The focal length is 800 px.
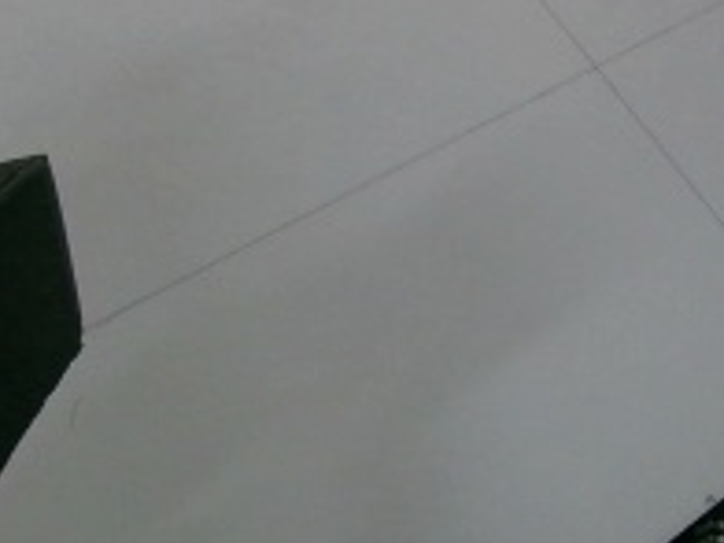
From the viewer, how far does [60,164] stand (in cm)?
19.4

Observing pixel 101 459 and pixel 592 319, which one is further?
pixel 592 319

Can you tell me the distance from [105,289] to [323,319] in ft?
0.16

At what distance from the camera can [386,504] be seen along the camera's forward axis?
171 millimetres

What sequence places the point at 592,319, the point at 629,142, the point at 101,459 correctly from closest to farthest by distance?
the point at 101,459, the point at 592,319, the point at 629,142

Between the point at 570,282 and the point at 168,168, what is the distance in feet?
0.33

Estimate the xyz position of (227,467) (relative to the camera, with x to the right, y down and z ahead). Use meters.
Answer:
(-0.028, 0.041, 0.171)

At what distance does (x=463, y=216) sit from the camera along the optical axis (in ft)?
0.65

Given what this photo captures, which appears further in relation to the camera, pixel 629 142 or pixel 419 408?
pixel 629 142

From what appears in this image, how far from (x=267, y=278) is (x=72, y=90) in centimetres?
6.9

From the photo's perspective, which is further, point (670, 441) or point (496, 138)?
point (496, 138)

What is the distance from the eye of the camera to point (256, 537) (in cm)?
16.7

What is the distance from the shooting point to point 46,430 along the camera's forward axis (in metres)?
0.17

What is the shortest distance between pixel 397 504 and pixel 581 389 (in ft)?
0.17

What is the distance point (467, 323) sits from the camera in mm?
189

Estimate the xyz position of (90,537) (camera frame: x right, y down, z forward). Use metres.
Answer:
(-0.054, 0.053, 0.164)

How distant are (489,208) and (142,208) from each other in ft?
0.28

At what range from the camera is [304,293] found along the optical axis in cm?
18.7

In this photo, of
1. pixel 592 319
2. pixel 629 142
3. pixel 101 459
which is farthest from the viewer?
pixel 629 142

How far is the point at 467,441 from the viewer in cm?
17.8

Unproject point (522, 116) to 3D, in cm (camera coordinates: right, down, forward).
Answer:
(4.3, -4.2, 21.2)

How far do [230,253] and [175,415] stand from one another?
39mm

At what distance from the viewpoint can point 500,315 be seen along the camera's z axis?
0.19 m
